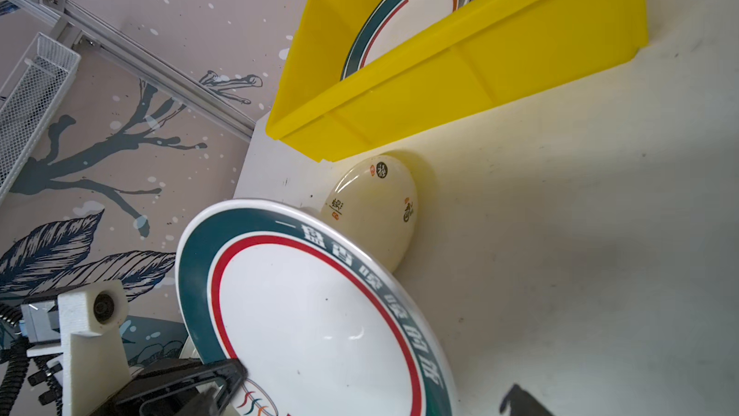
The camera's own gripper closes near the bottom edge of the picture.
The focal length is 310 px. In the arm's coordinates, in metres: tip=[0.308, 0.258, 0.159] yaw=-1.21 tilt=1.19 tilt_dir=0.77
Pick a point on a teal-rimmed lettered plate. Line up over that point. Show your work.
Teal-rimmed lettered plate: at (289, 303)
Going straight down, the gripper lands at: (451, 412)
Gap right in the picture ≈ -0.071 m
Gap up in the picture ≈ 0.052 m
Picture right, in the arm's axes = (cos(yaw), sin(yaw)) = (cos(-1.21), sin(-1.21)) = (0.353, -0.936)
Picture up, in the arm's axes = (-sin(yaw), cos(yaw)) = (0.936, 0.353)
Move = gap right · picture right + gap up · picture up = -0.071 · (0.353, -0.936) + 0.052 · (0.936, 0.353) = (0.024, 0.085) m
Goal = tip + move = (0.308, 0.258) + (0.024, 0.085) = (0.332, 0.343) m
Length of the move = √(0.024² + 0.085²) = 0.088 m
Lined up before moving (within 0.02 m)? 0.088 ≥ 0.02, so no
